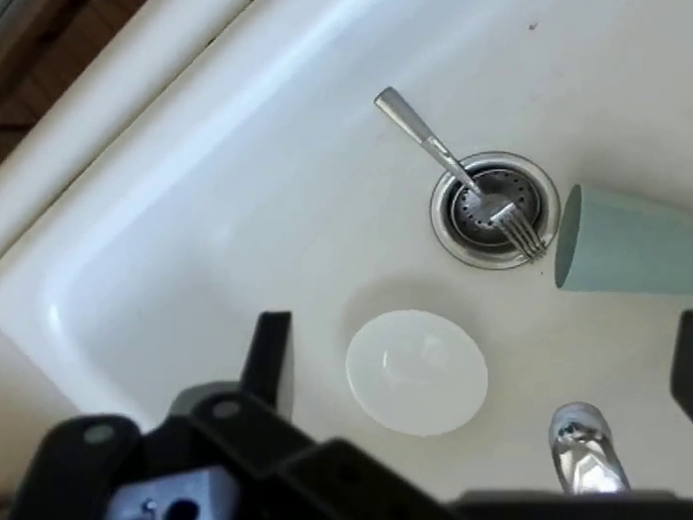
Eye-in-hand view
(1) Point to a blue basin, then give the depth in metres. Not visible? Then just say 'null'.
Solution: null
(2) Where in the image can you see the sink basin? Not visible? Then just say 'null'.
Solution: (212, 220)
